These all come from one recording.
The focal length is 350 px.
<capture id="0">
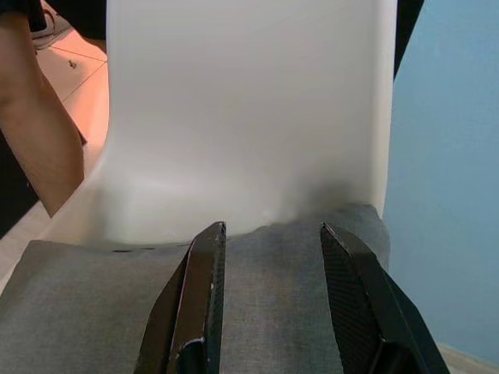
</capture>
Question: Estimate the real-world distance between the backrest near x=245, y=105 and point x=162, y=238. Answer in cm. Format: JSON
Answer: {"value_cm": 19.9}

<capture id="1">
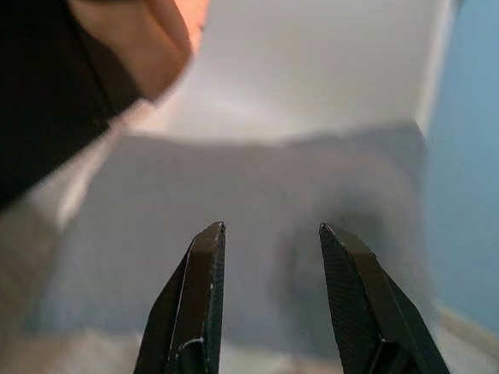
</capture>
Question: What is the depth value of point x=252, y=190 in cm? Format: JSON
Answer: {"value_cm": 30.5}

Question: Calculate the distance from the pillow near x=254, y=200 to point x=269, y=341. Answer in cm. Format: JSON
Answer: {"value_cm": 11.1}

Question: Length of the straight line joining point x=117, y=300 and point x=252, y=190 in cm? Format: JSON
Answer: {"value_cm": 14.1}

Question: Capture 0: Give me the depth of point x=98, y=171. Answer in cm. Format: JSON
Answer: {"value_cm": 47.8}

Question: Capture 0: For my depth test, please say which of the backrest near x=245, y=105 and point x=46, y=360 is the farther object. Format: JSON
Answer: {"value": "backrest near x=245, y=105"}

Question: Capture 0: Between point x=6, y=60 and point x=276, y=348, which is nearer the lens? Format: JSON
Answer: {"value": "point x=276, y=348"}

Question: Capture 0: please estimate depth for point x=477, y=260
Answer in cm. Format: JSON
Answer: {"value_cm": 44.9}

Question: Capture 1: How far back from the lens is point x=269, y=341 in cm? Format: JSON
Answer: {"value_cm": 24.3}

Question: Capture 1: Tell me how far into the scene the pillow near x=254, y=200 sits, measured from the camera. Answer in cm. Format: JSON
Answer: {"value_cm": 29.8}

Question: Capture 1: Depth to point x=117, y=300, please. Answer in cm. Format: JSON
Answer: {"value_cm": 27.3}

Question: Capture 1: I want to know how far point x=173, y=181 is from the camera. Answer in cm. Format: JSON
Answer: {"value_cm": 32.5}

